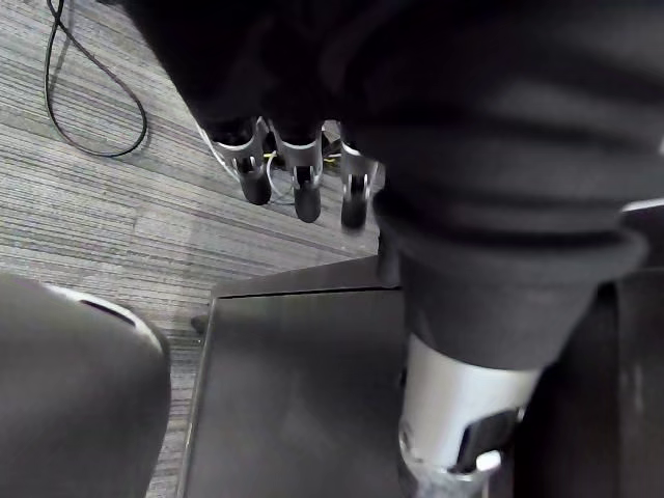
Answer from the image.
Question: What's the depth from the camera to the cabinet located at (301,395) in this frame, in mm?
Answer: 173 mm, roughly.

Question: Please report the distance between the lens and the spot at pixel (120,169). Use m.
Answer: It's 0.540 m away.

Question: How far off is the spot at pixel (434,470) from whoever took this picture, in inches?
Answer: 3.2 in.

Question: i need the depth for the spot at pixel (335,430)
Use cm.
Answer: Depth: 14.2 cm.

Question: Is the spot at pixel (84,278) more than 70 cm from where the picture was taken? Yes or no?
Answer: No

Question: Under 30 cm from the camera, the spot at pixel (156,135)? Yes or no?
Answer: No

